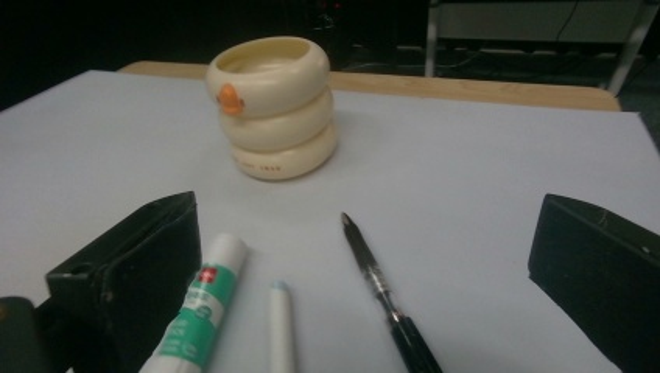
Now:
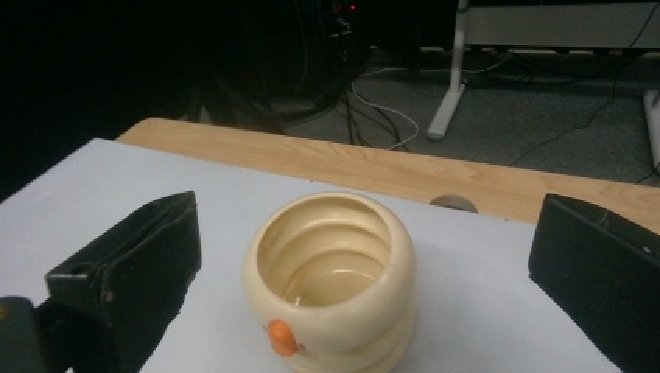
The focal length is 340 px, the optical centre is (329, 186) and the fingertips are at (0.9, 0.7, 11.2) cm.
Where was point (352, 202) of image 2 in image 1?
[289, 43]
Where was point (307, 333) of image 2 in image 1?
[246, 89]
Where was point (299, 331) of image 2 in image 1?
[241, 88]
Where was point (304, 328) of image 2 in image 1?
[244, 86]
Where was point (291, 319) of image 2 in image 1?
[236, 81]
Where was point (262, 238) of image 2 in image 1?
[222, 56]
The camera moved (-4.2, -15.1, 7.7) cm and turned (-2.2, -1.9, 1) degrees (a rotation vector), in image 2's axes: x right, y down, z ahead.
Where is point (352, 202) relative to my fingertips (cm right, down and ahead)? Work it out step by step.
Match in image 1: (289, 43)
Lens distortion: small
Without the rotation = (289, 43) rotated by (2.2, 1.9, -1) degrees = (297, 29)
Parallax in y = 29 − 202 = -173 px
Pixels from centre = 29 − 186 = -157 px
Depth = (focal length × move down − pixels from centre × move ahead) ÷ parallax = (340 × (-15.1) − (-157) × 7.7) ÷ (-173) = (-5134 − (-1208.9)) ÷ (-173) = -3925.1 ÷ (-173) = 22.7 cm
Right of the camera = (x − centre x) × depth ÷ focal length = (352 − 329) × 22.7 ÷ 340 = 1.5 cm
Down from the camera = (y − centre y) × depth ÷ focal length = (202 − 186) × 22.7 ÷ 340 = 1.1 cm
From the fingertips = (right, down, depth) − fingertips = (1.5, 1.1, 22.7) − (0.9, 0.7, 11.2) = (0.6, 0.4, 11.5) cm
Would the fingertips close on that exact spot? no
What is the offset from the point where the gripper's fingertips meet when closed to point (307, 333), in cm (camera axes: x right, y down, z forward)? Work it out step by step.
Match in image 1: (246, 89)
Lens distortion: small
Without the rotation = (246, 89) rotated by (2.2, 1.9, -1) degrees = (255, 77)
Parallax in y = 77 − 333 = -256 px
Pixels from centre = 77 − 186 = -109 px
Depth = (focal length × move down − pixels from centre × move ahead) ÷ parallax = (340 × (-15.1) − (-109) × 7.7) ÷ (-256) = (-5134 − (-839.3)) ÷ (-256) = -4294.7 ÷ (-256) = 16.8 cm
Right of the camera = (x − centre x) × depth ÷ focal length = (307 − 329) × 16.8 ÷ 340 = -1.1 cm
Down from the camera = (y − centre y) × depth ÷ focal length = (333 − 186) × 16.8 ÷ 340 = 7.3 cm
From the fingertips = (right, down, depth) − fingertips = (-1.1, 7.3, 16.8) − (0.9, 0.7, 11.2) = (-2.0, 6.6, 5.6) cm
Would the fingertips close on that exact spot? no
